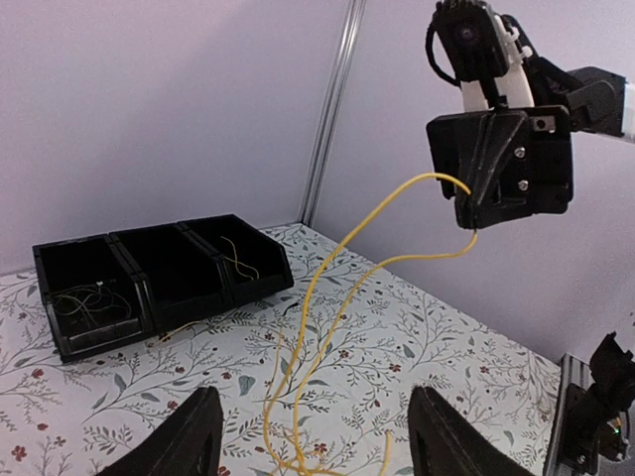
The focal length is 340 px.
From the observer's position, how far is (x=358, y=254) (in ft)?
2.756

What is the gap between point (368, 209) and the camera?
81.3 cm

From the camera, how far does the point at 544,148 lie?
17.7cm

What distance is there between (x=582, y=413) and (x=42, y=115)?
0.913 m

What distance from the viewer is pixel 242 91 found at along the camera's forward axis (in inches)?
24.88

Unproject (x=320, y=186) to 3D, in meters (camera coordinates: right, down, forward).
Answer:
(0.018, -0.125, 0.902)

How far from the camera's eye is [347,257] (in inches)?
29.67

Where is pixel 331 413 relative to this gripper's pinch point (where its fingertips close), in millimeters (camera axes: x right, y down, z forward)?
(20, 152, 254)

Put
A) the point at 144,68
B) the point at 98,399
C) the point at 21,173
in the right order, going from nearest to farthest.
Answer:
the point at 98,399
the point at 21,173
the point at 144,68

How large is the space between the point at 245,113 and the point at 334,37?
317 millimetres

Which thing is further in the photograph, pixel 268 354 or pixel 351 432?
pixel 268 354

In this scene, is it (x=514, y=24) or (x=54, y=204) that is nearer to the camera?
(x=514, y=24)

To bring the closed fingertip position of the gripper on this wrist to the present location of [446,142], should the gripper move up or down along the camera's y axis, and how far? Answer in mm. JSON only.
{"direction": "up", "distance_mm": 113}

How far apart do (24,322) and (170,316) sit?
21.4 centimetres

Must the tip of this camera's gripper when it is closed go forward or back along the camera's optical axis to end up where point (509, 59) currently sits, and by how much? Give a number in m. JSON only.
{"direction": "forward", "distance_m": 0.070}

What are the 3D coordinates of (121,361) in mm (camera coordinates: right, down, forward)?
(-226, 150, 333)

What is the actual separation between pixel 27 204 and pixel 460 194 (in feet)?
1.919

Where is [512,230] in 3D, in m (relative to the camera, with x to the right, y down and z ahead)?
(0.395, -0.006, 0.597)

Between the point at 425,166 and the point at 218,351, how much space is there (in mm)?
553

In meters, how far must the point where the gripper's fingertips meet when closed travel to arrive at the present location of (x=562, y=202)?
0.193

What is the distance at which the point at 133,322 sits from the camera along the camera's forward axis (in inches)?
13.58

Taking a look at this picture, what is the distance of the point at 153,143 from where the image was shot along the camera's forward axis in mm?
540

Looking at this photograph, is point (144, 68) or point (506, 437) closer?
point (506, 437)

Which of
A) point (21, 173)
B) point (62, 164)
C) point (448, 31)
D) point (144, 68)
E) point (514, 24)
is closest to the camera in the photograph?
point (448, 31)

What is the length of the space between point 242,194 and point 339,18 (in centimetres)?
50.0

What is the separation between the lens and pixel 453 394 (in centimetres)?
40.6

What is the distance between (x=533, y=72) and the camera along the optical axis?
223mm
